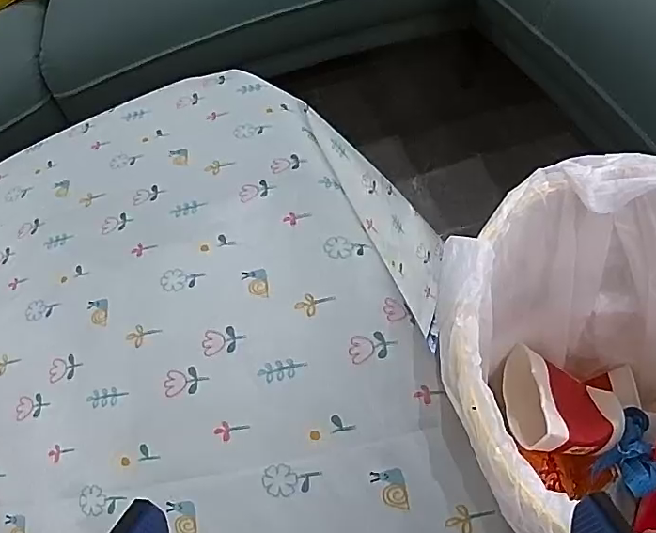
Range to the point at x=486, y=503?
9.0 inches.

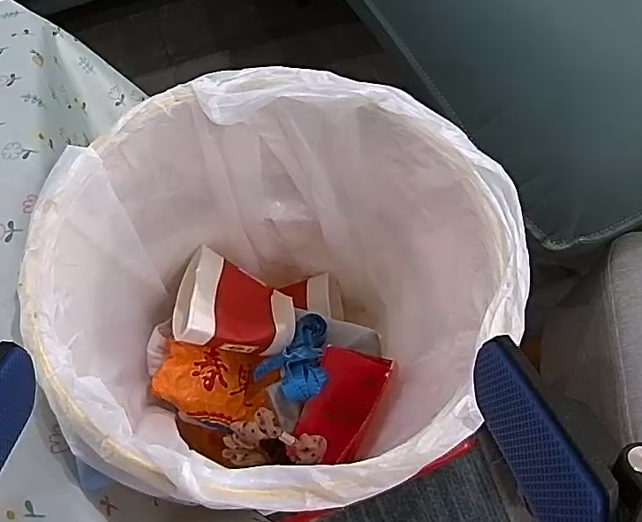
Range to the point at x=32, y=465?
9.0 inches.

